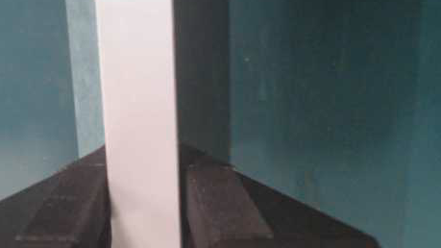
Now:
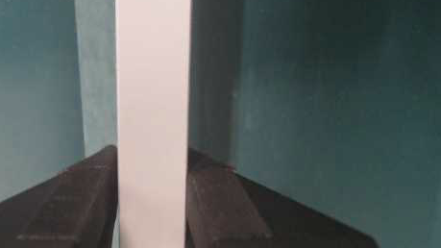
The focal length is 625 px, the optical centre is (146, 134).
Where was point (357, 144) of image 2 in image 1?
[401, 122]
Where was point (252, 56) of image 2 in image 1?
[268, 16]
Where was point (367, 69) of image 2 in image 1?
[407, 30]
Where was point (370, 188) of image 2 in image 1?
[420, 178]
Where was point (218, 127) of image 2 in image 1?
[234, 103]
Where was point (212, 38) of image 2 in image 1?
out of view
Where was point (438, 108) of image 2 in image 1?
out of view
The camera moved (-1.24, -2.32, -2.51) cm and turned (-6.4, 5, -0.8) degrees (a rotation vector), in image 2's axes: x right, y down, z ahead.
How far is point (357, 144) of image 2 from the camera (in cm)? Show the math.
In image 1: (401, 122)
Lens distortion: small
Without the rotation = (401, 122) rotated by (6.4, -5, 0.8) degrees = (342, 56)
Disparity in y = 56 - 144 = -88 px
Pixels from centre = 56 - 134 = -78 px
Depth = (focal length * move down - pixels from centre * move ahead) / disparity = (625 * (-2.32) - (-78) * (-2.51)) / (-88) = (-1450 - 195.78) / (-88) = -1645.78 / (-88) = 18.7 cm
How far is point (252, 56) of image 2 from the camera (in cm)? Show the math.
In image 1: (268, 16)
Lens distortion: small
Without the rotation = (268, 16) rotated by (6.4, -5, 0.8) degrees = (217, -55)
Disparity in y = -55 - 56 = -111 px
Pixels from centre = -55 - 134 = -189 px
Depth = (focal length * move down - pixels from centre * move ahead) / disparity = (625 * (-2.32) - (-189) * (-2.51)) / (-111) = (-1450 - 474.39) / (-111) = -1924.39 / (-111) = 17.3 cm
